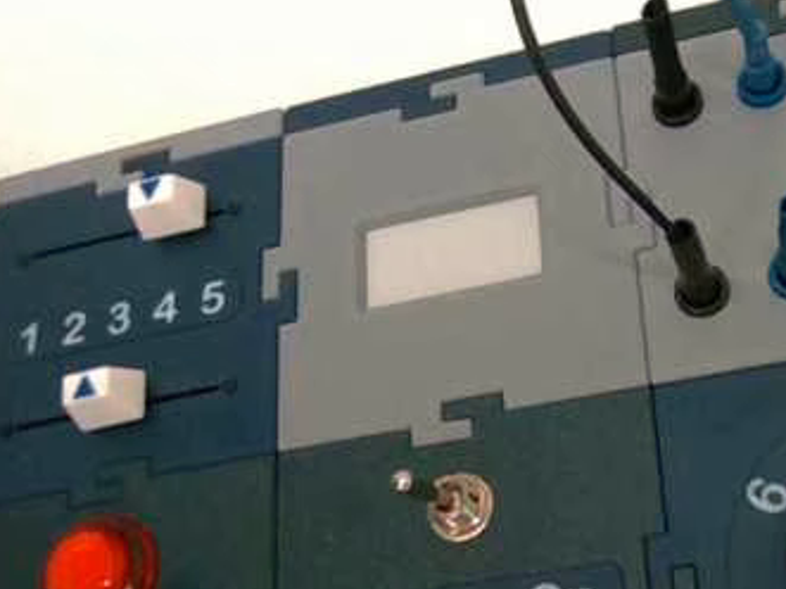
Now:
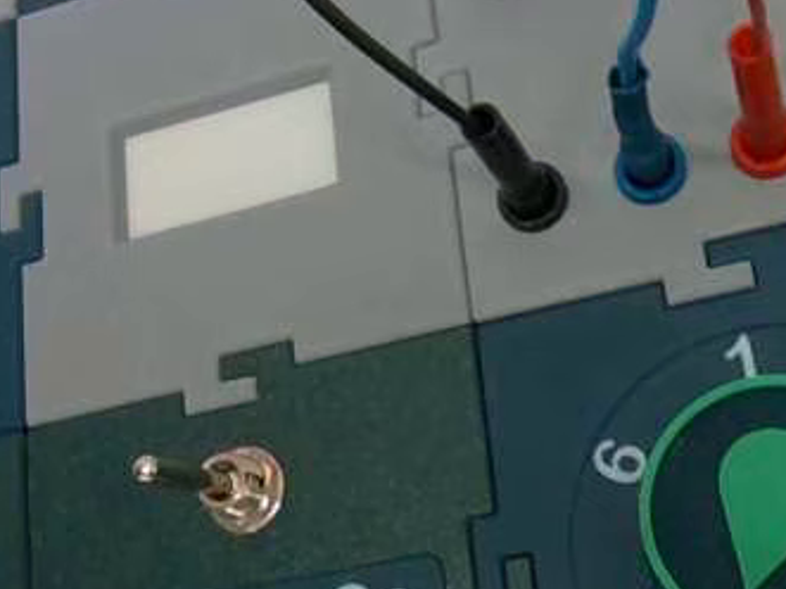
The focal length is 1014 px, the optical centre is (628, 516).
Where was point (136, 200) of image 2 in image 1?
[375, 279]
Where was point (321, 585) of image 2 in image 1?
[522, 584]
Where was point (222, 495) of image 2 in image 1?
[446, 508]
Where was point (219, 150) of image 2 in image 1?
[445, 244]
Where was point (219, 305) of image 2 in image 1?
[443, 363]
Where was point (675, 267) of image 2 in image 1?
out of view
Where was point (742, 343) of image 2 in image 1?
out of view
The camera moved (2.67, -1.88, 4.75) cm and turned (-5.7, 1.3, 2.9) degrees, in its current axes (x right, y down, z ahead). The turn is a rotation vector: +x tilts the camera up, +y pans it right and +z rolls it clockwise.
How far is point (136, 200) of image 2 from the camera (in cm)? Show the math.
Match in image 1: (375, 279)
Lens distortion: small
Without the rotation = (375, 279) rotated by (5.7, -1.3, -2.9) degrees = (328, 182)
Parallax in x = 328 - 136 = 192 px
Pixels from centre = 328 - 628 = -300 px
Depth = (focal length * move right - pixels from centre * move ahead) / parallax = (1014 * 2.67 - (-300) * 4.75) / 192 = (2707.38 - (-1425)) / 192 = 4132.38 / 192 = 21.5 cm
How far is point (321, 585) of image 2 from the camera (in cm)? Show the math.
Match in image 1: (522, 584)
Lens distortion: small
Without the rotation = (522, 584) rotated by (5.7, -1.3, -2.9) degrees = (500, 489)
Parallax in x = 500 - 321 = 179 px
Pixels from centre = 500 - 628 = -128 px
Depth = (focal length * move right - pixels from centre * move ahead) / parallax = (1014 * 2.67 - (-128) * 4.75) / 179 = (2707.38 - (-608)) / 179 = 3315.38 / 179 = 18.5 cm
